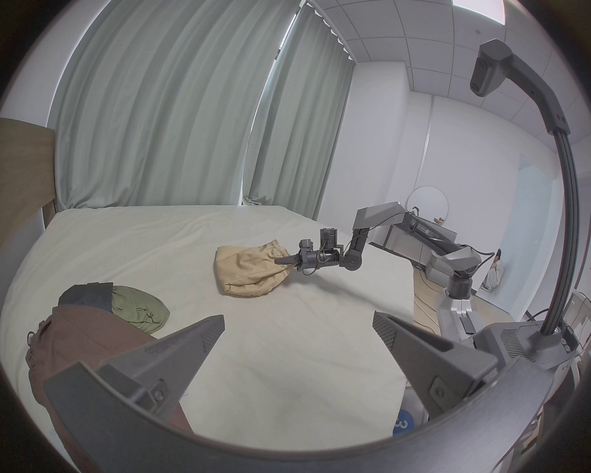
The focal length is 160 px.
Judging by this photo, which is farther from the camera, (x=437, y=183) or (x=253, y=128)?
(x=437, y=183)

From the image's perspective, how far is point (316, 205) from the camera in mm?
2342

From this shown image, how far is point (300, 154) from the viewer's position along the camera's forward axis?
178.2 cm

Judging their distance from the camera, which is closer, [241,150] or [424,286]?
[241,150]

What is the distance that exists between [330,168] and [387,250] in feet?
5.345

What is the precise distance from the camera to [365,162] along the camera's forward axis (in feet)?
6.455

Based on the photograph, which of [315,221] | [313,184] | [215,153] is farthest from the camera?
[313,184]

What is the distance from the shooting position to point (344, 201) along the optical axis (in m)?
2.206

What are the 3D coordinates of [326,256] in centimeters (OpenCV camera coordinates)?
(9.6, 6.1, 49.1)

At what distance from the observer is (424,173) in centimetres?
203.0

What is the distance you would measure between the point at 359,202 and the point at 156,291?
2274 millimetres

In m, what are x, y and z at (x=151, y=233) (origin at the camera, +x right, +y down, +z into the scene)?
(-0.609, -0.011, 0.531)

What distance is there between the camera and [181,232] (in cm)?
62.5

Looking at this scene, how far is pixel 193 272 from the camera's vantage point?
0.425m

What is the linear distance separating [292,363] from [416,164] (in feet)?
9.907

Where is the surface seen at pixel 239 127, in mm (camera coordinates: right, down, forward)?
(-457, -884, 1106)

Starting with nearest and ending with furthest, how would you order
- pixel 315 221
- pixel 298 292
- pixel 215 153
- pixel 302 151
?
pixel 298 292, pixel 215 153, pixel 315 221, pixel 302 151

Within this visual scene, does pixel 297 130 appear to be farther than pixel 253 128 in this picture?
Yes

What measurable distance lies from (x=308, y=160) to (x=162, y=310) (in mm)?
2050

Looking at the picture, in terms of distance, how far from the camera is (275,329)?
13.18 inches

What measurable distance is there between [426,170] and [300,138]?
6.825 ft

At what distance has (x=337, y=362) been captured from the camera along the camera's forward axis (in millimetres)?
278

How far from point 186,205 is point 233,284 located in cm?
99.7
